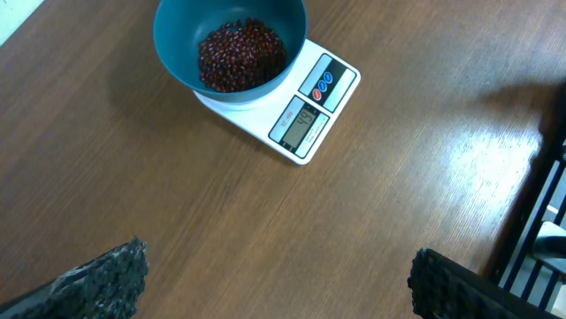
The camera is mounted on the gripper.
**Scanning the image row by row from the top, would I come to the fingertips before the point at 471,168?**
no

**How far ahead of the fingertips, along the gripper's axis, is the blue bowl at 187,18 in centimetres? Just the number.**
32.2

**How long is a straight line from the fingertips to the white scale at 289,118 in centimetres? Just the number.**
29.3

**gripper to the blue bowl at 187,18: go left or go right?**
left

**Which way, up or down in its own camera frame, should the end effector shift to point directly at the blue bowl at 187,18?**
up

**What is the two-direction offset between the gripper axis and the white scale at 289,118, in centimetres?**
right by 0.8 / down by 4.4

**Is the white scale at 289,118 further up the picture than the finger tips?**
yes

